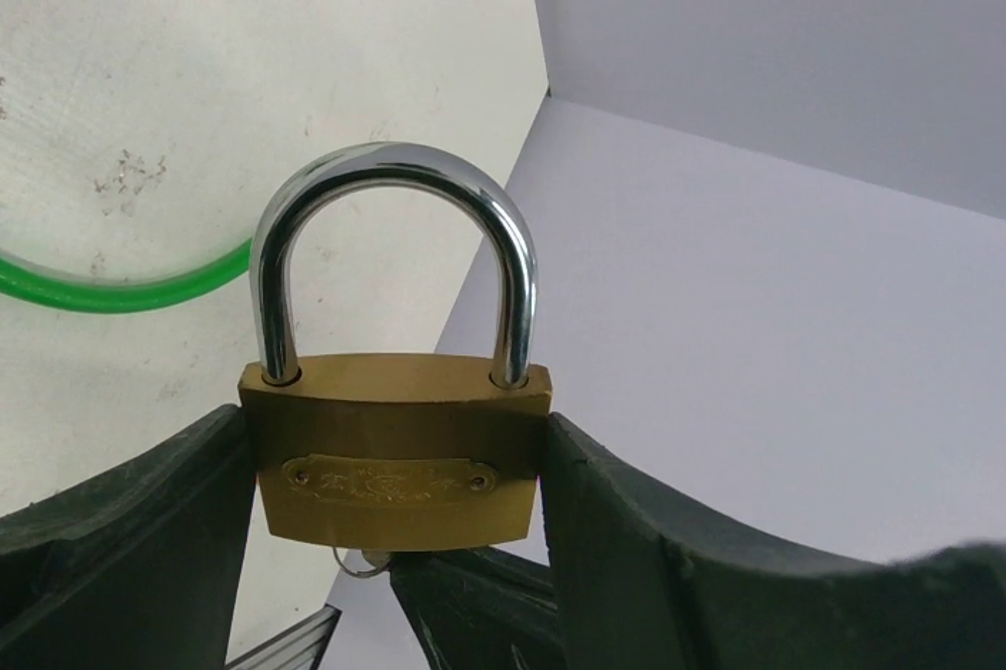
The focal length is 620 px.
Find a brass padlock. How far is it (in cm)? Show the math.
Pixel: (396, 436)
Endpoints: (260, 347), (529, 347)
Span in the image = 529 - 260 = 269 px
Physical span ≈ 5.5 cm
Depth = focal length × physical span / span in the image = 620 × 5.5 / 269 = 12.7 cm
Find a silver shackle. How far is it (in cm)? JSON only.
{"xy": [372, 165], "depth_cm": 10.4}
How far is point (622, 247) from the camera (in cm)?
77.9
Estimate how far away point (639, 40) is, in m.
0.643
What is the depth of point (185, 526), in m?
0.099
